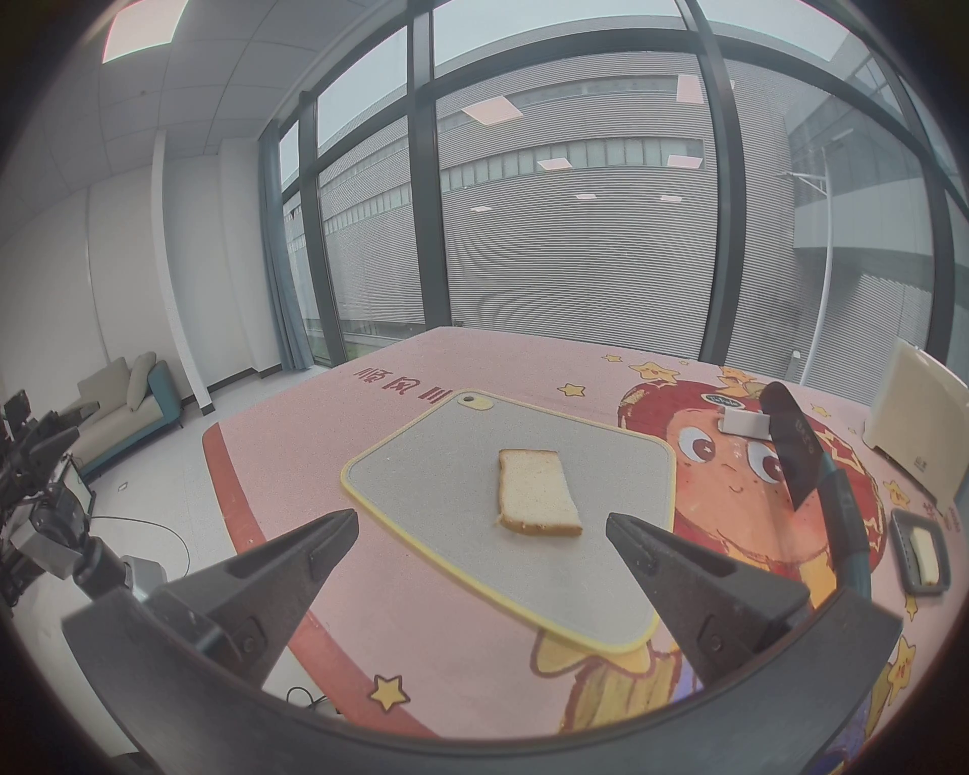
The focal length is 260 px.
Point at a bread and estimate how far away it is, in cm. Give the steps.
Location: (536, 504)
Edges: (498, 492), (569, 492)
Size in the image = 569 - 498 = 71 px
True size ≈ 5.2 cm
Distance = focal length * true size / size in the image = 260 * 5.2 / 71 = 19.0 cm
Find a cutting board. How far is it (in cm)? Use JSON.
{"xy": [429, 480], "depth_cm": 21.1}
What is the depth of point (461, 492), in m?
0.198
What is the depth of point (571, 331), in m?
1.291
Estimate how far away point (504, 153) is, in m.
1.042
